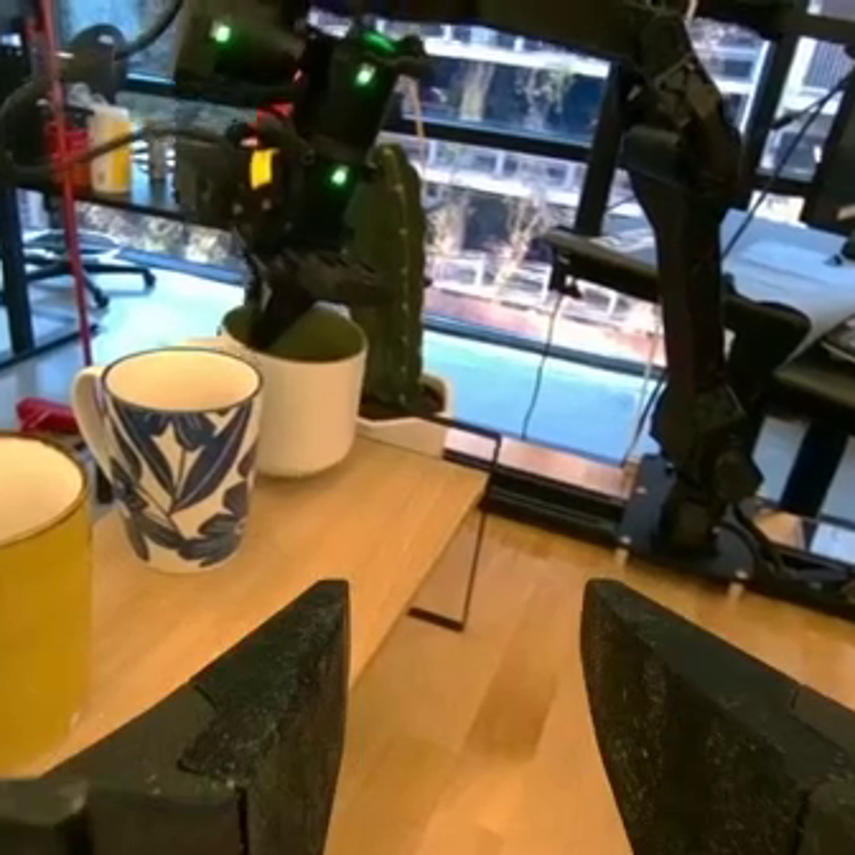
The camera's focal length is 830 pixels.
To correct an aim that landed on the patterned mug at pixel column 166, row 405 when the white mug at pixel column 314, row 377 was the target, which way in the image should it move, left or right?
right
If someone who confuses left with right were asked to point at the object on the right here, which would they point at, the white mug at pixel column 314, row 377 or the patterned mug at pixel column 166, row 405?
the patterned mug
